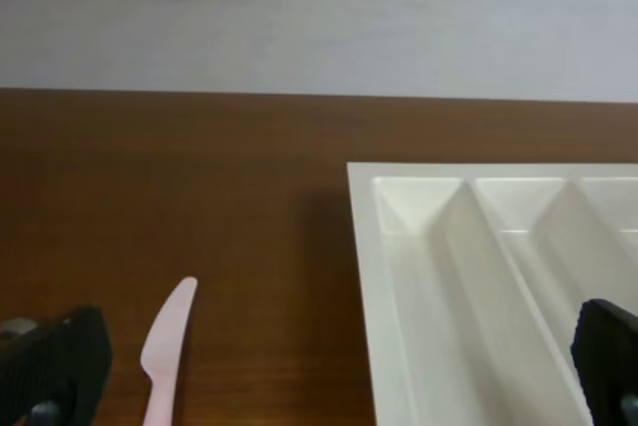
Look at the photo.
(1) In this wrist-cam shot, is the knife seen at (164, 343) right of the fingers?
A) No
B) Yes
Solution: A) No
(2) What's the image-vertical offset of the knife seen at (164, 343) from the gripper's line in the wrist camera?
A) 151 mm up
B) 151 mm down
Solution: B) 151 mm down
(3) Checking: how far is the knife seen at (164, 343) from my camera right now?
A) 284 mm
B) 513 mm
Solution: A) 284 mm
